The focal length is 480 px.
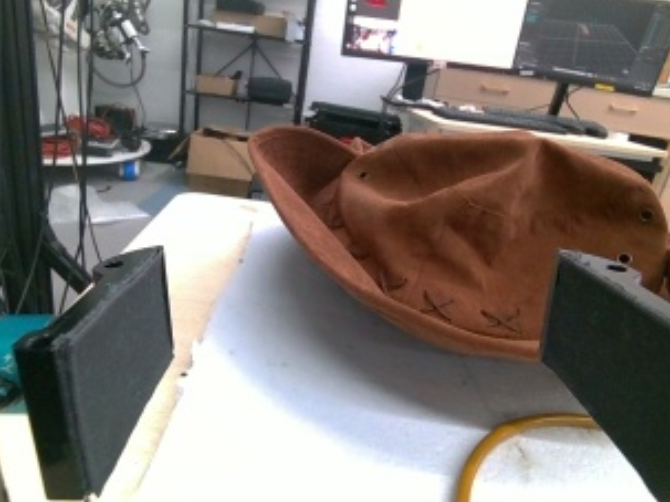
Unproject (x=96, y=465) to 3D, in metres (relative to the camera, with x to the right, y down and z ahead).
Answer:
(-0.036, 0.033, 0.071)

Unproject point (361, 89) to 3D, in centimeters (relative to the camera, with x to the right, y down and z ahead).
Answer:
(17.4, -109.1, 325.8)

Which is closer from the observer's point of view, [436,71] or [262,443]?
[262,443]

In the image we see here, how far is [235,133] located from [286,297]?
8.906 ft

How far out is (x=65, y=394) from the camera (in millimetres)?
63

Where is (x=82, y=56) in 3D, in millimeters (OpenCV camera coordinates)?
(-1365, -1054, 2514)

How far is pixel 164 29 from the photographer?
3.037m

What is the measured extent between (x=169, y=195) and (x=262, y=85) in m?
0.991

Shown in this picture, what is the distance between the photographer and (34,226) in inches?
41.09

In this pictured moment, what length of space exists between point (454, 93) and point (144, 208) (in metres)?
1.724

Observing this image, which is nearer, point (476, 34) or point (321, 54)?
point (476, 34)

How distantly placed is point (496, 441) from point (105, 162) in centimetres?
269.6

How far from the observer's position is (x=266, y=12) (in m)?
3.077

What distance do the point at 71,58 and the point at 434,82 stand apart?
1969 mm

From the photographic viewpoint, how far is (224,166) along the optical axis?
2.626 metres

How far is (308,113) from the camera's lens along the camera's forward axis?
10.472ft

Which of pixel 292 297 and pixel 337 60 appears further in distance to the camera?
pixel 337 60

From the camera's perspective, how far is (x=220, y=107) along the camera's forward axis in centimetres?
325.7

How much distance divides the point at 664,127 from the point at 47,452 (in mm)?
3230

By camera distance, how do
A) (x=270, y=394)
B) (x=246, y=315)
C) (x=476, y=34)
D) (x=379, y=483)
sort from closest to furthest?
1. (x=379, y=483)
2. (x=270, y=394)
3. (x=246, y=315)
4. (x=476, y=34)

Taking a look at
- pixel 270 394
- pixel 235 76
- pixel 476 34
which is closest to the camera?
pixel 270 394

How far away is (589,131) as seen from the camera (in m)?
1.763

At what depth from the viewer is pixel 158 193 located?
2579mm
